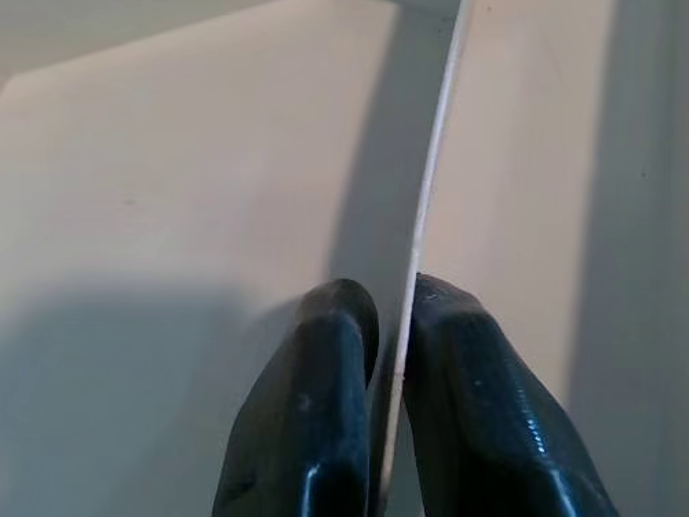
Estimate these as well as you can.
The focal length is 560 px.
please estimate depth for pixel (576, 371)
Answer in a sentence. The estimated depth of pixel (576, 371) from the camera is 10.4 cm.
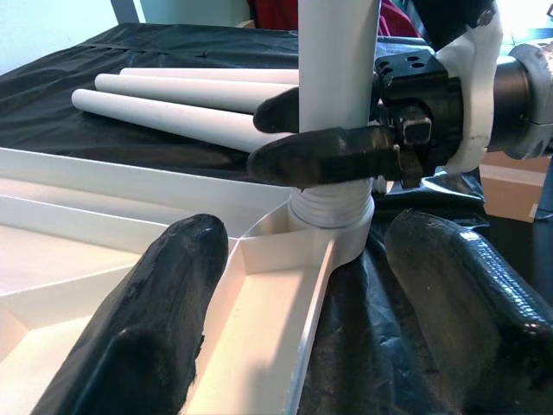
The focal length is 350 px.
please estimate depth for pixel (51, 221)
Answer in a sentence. The estimated depth of pixel (51, 221) from the camera is 25.2 cm.
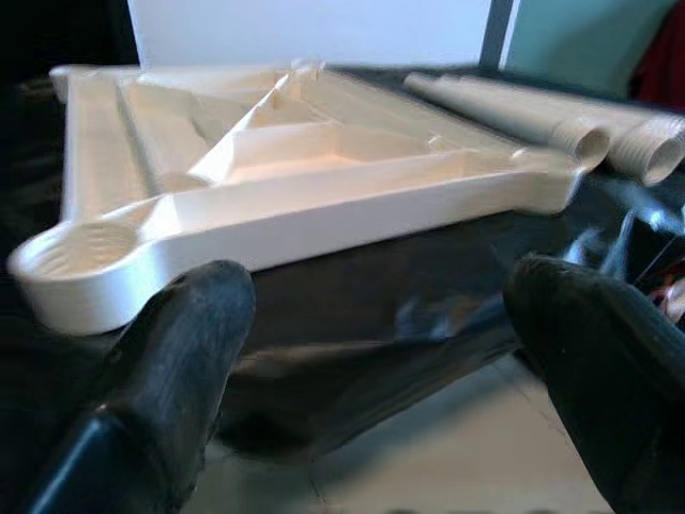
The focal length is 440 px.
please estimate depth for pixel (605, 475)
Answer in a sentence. The estimated depth of pixel (605, 475) from the camera is 6.8 cm.
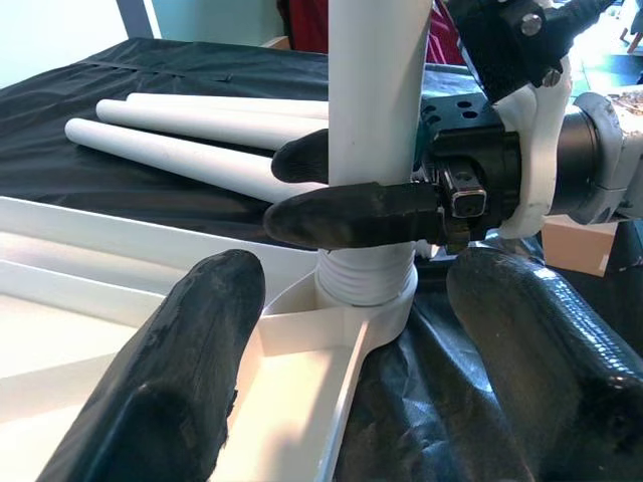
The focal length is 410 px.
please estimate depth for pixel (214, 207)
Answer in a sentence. The estimated depth of pixel (214, 207) from the camera is 34.2 cm.
